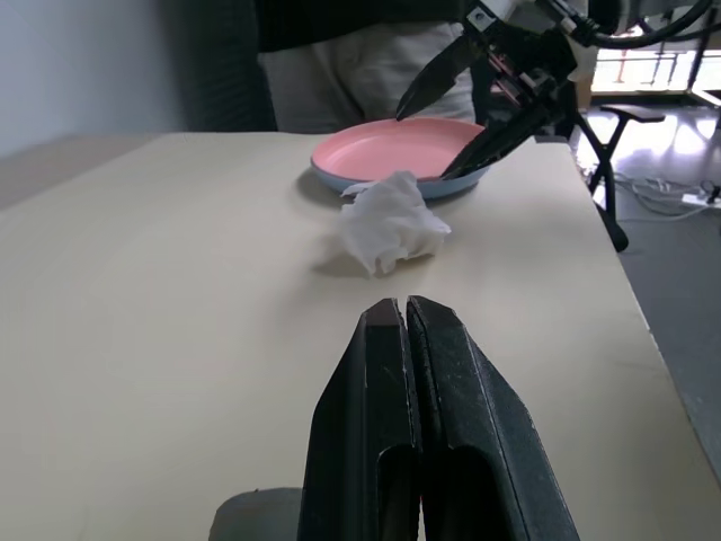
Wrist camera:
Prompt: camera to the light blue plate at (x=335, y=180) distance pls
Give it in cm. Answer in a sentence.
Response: The light blue plate at (x=335, y=180) lies at roughly 40.9 centimeters from the camera.

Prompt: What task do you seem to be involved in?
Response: Possibly clearing up or wiping a plate with a tissue.

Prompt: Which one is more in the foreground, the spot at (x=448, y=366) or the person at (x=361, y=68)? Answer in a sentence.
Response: In the comparison between the spot at (x=448, y=366) and the person at (x=361, y=68), the closer to the camera is the spot at (x=448, y=366).

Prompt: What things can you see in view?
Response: I can see a pink and blue plate, a crumpled white tissue, a pale table, black gripper fingers, another robot arm, part of a person, and a chair base with cables on the floor.

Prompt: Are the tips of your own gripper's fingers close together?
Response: Yes, the two fingertips are nearly touching.

